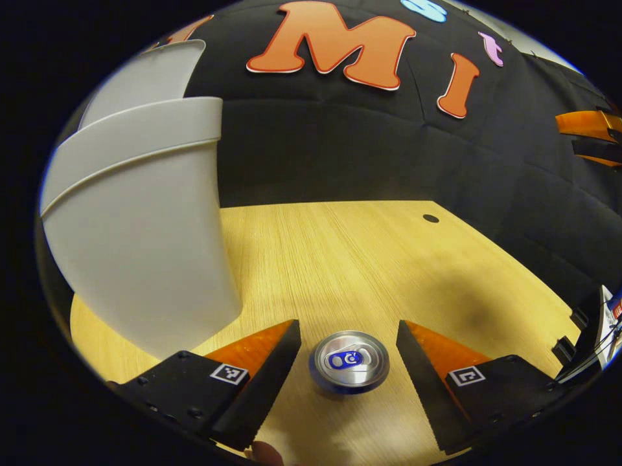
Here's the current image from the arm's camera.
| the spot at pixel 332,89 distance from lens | 38.7 cm |
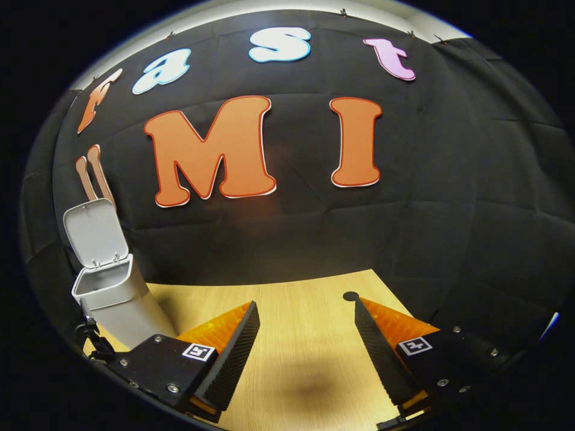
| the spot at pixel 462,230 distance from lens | 47.3 cm |
